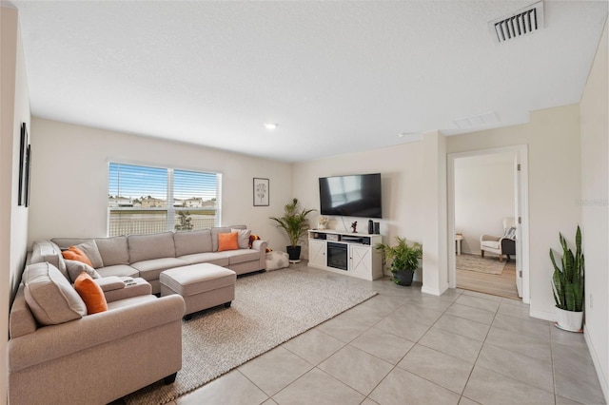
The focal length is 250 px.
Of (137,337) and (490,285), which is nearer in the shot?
(137,337)

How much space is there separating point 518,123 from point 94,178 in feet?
20.1

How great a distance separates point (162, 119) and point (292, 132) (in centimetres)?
180

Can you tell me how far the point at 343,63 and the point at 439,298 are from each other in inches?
134

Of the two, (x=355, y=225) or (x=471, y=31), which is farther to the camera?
(x=355, y=225)

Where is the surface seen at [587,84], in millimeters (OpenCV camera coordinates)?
(2596, -1086, 2297)

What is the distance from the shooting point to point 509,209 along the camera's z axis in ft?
21.1

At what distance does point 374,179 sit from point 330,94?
256 centimetres

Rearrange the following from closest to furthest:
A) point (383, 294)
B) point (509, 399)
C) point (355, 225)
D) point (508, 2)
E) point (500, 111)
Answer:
point (508, 2), point (509, 399), point (500, 111), point (383, 294), point (355, 225)

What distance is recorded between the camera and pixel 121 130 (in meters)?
3.88

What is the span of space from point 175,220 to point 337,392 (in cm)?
405

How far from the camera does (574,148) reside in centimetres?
275

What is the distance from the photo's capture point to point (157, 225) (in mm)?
4461

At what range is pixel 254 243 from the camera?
5004 mm

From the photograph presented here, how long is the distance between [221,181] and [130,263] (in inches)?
87.8

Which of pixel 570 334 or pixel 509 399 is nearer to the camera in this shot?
pixel 509 399

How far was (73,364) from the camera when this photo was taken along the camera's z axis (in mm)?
1506

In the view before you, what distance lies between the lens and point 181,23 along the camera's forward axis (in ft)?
5.22

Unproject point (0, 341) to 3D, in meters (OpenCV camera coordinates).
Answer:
(-1.73, 0.79, 1.43)

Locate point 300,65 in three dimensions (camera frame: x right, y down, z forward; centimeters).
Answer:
(-3, -112, 204)

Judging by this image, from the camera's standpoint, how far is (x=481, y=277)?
4.65 meters

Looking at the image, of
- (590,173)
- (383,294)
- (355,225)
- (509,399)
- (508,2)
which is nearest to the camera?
(508,2)

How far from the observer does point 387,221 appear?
15.9 ft
